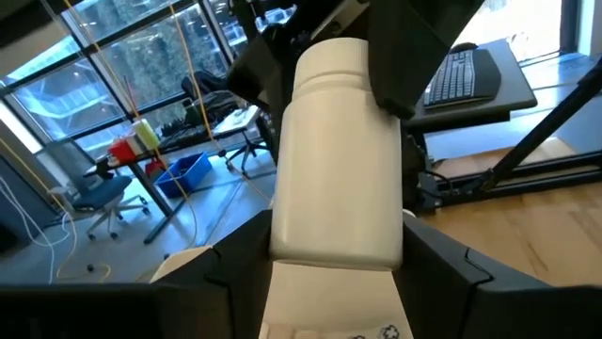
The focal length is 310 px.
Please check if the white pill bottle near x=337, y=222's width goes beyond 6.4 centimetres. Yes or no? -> No.
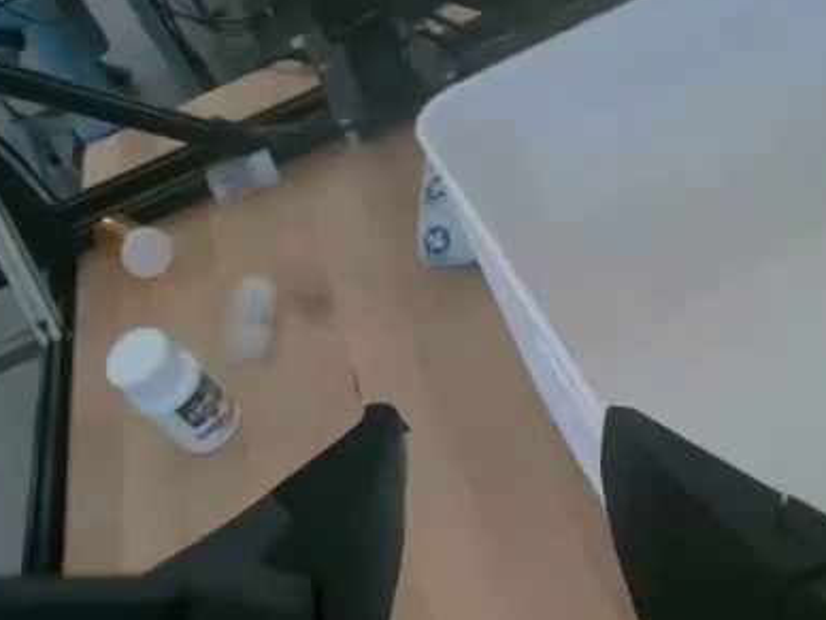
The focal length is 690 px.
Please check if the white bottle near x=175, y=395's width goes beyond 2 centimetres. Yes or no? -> Yes.
